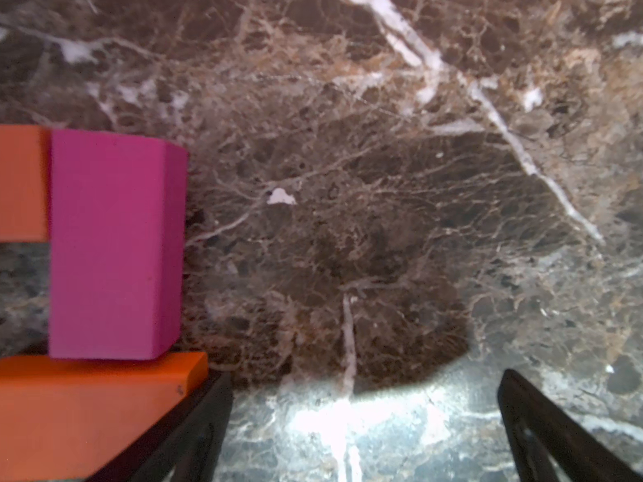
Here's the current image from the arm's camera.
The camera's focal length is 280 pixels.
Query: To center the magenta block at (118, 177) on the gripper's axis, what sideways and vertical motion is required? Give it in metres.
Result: Left 0.067 m; up 0.065 m.
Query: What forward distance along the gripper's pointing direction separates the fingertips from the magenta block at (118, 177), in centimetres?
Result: 1.2 cm.
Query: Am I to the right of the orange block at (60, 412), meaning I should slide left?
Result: Yes.
